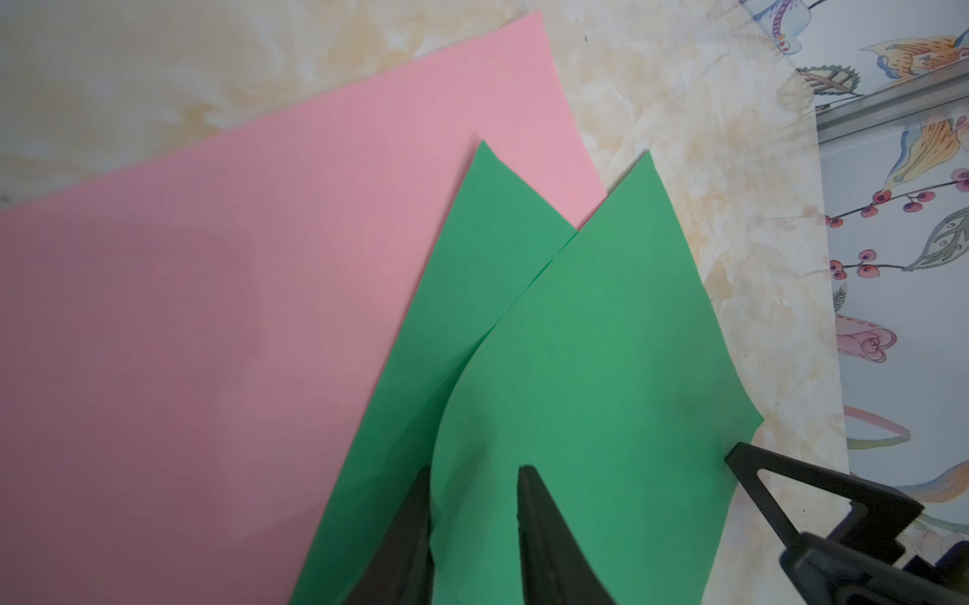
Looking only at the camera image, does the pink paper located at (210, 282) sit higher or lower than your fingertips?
higher
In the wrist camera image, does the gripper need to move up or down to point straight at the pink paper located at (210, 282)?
up
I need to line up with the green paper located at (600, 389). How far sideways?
0.049 m right
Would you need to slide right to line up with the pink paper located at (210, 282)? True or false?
false
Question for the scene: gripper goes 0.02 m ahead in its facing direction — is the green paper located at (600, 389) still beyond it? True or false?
true
